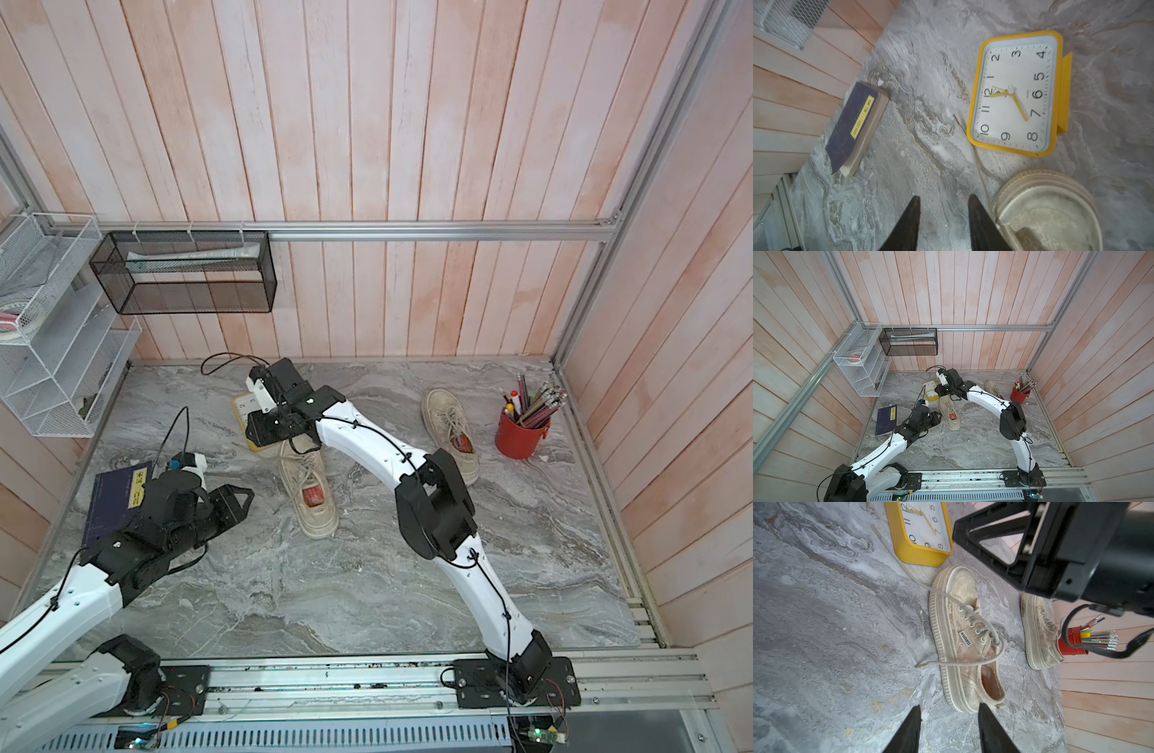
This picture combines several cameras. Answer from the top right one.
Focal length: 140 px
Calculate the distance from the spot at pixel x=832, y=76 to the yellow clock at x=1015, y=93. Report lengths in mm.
~447 millimetres
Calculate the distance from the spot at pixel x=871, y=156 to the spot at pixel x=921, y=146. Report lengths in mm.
~128 millimetres
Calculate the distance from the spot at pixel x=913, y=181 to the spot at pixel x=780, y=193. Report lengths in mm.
~478 millimetres
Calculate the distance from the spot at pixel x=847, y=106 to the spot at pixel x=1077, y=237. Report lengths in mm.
~462 millimetres
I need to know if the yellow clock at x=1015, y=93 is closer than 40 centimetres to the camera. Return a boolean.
true
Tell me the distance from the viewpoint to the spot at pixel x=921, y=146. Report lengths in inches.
The depth is 10 inches.
